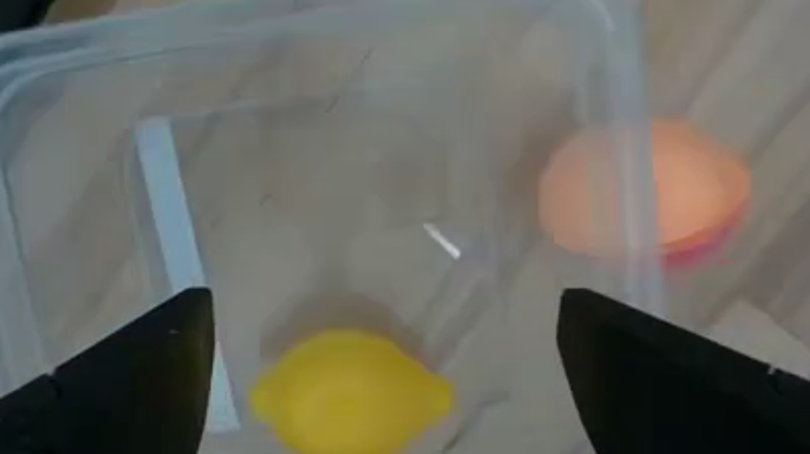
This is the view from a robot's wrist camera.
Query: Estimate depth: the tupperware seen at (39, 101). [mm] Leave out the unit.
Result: 218
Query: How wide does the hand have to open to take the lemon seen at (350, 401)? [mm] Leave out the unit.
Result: 49
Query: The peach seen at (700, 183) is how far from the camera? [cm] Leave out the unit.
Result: 18.7
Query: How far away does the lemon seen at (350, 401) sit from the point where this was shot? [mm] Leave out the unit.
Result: 202
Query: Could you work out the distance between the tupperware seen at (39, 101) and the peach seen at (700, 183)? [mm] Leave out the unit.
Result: 206
